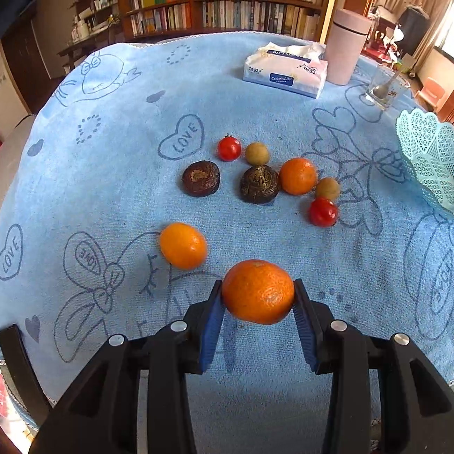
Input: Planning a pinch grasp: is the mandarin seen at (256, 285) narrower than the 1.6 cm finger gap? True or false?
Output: false
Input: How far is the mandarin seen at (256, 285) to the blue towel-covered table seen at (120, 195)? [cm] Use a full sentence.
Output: distance from the mandarin seen at (256, 285) to the blue towel-covered table seen at (120, 195) is roughly 19.8 cm
